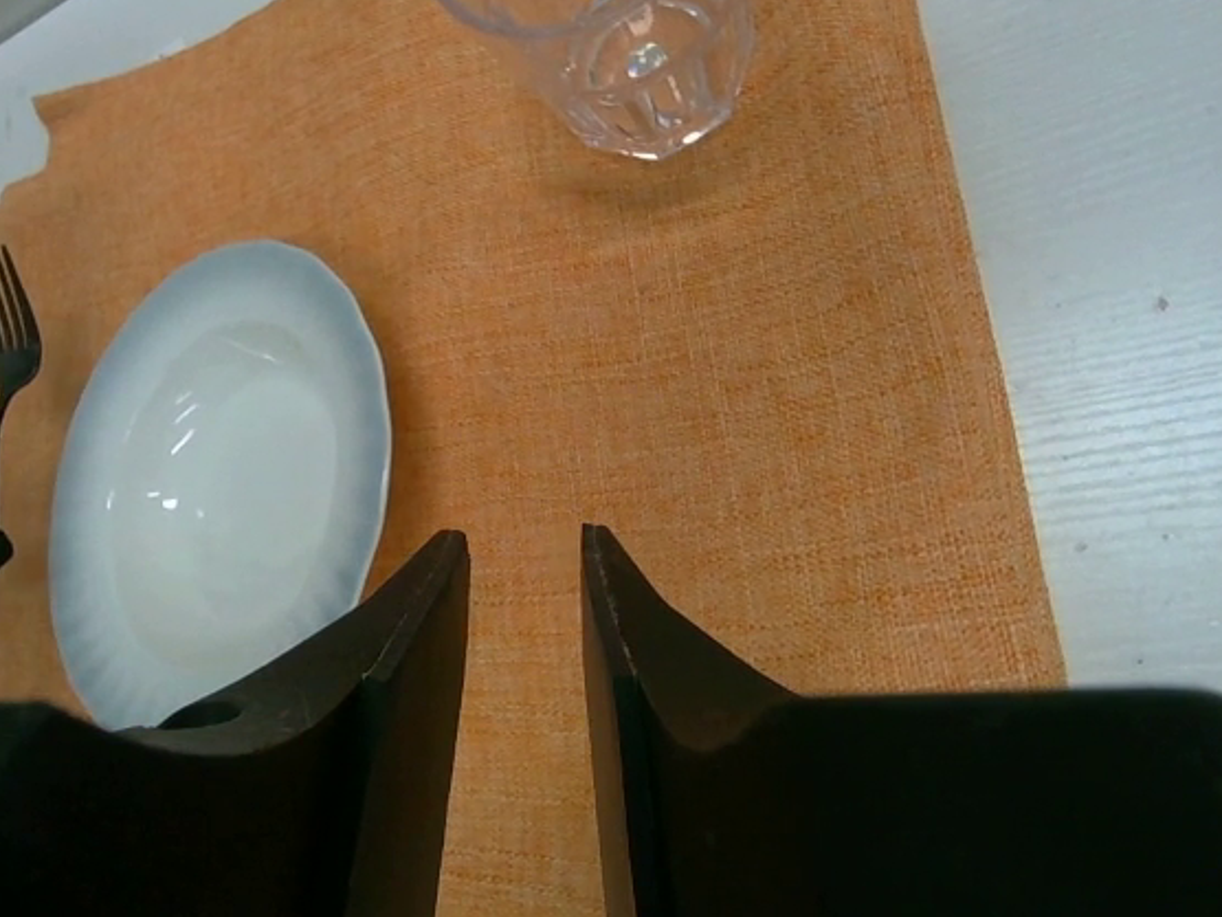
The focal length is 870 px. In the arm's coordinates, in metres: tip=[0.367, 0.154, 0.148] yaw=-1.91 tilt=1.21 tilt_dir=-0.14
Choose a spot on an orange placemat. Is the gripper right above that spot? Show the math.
Orange placemat: at (717, 352)
Where the gripper would land: (724, 599)
Gap right in the picture ≈ 0.004 m
Gap up in the picture ≈ 0.072 m
Picture right, in the arm's axes = (cos(yaw), sin(yaw)) = (cos(-1.91), sin(-1.91)) = (-0.333, -0.943)
Picture up, in the arm's axes = (-sin(yaw), cos(yaw)) = (0.943, -0.333)
Move = gap right × picture right + gap up × picture up = 0.004 × (-0.333, -0.943) + 0.072 × (0.943, -0.333) = (0.067, -0.028) m
Target = tip + move = (0.367, 0.154) + (0.067, -0.028) = (0.434, 0.126) m
Length of the move = √(0.067² + (-0.028)²) = 0.073 m
Lined up (within 0.02 m)? 0.073 ≥ 0.02, so no
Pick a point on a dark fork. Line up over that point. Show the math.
Dark fork: at (14, 339)
Where the gripper would land: (724, 599)
Gap right in the picture ≈ -0.301 m
Gap up in the picture ≈ 0.128 m
Picture right, in the arm's axes = (cos(yaw), sin(yaw)) = (cos(-1.91), sin(-1.91)) = (-0.333, -0.943)
Picture up, in the arm's axes = (-sin(yaw), cos(yaw)) = (0.943, -0.333)
Move = gap right × picture right + gap up × picture up = -0.301 × (-0.333, -0.943) + 0.128 × (0.943, -0.333) = (0.221, 0.241) m
Target = tip + move = (0.367, 0.154) + (0.221, 0.241) = (0.588, 0.395) m
Length of the move = √(0.221² + 0.241²) = 0.327 m
Lined up to begin with (within 0.02 m)? 0.327 ≥ 0.02, so no
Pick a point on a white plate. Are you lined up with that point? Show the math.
White plate: at (229, 440)
Where the gripper would land: (724, 599)
Gap right in the picture ≈ -0.186 m
Gap up in the picture ≈ 0.071 m
Picture right, in the arm's axes = (cos(yaw), sin(yaw)) = (cos(-1.91), sin(-1.91)) = (-0.333, -0.943)
Picture up, in the arm's axes = (-sin(yaw), cos(yaw)) = (0.943, -0.333)
Move = gap right × picture right + gap up × picture up = -0.186 × (-0.333, -0.943) + 0.071 × (0.943, -0.333) = (0.129, 0.152) m
Target = tip + move = (0.367, 0.154) + (0.129, 0.152) = (0.496, 0.306) m
Length of the move = √(0.129² + 0.152²) = 0.199 m
Lined up (within 0.02 m)? 0.199 ≥ 0.02, so no
